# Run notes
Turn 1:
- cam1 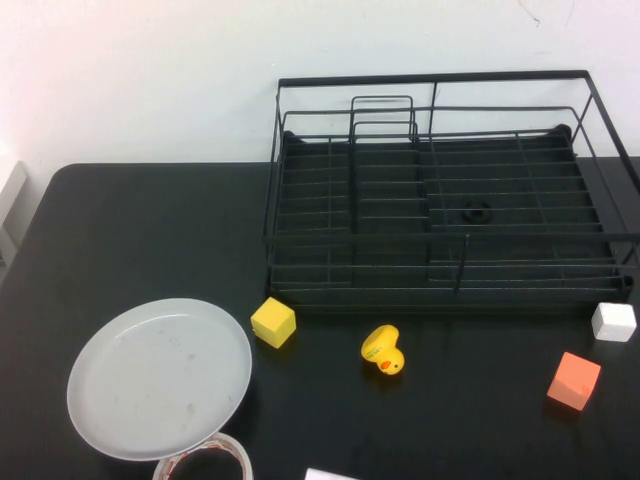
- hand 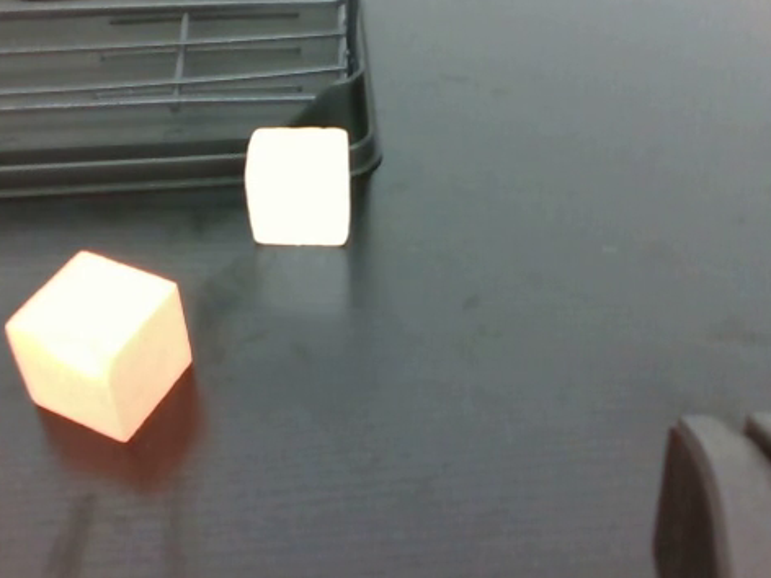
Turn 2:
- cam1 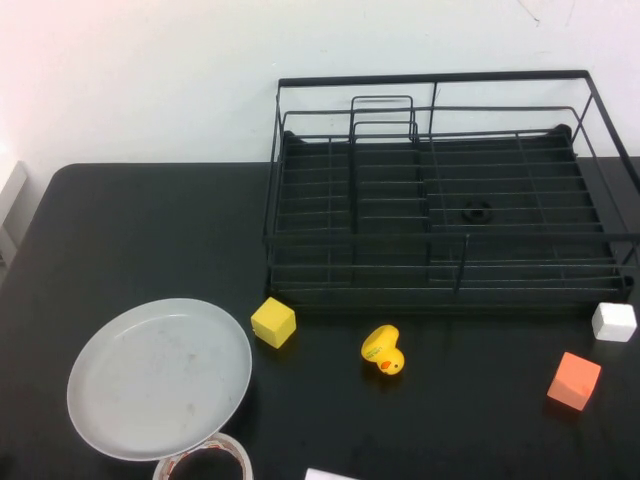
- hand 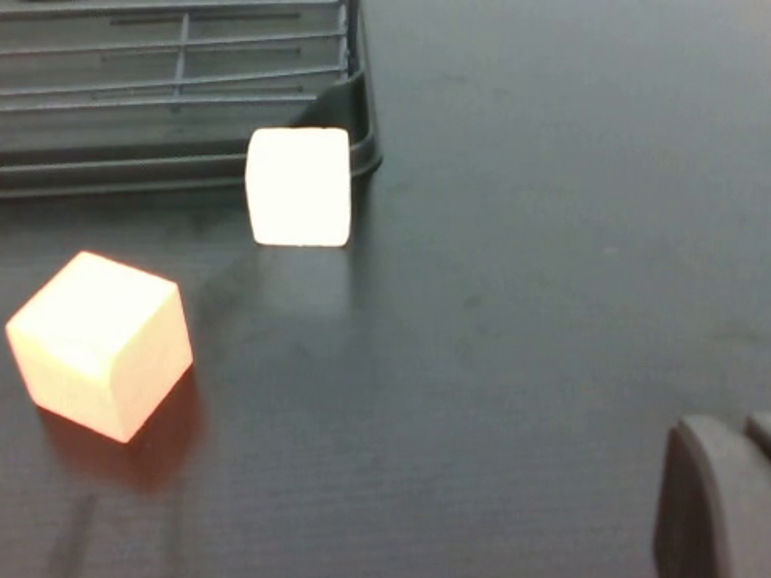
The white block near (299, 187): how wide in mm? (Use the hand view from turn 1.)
39

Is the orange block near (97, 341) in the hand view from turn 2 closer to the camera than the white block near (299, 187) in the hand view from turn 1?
yes

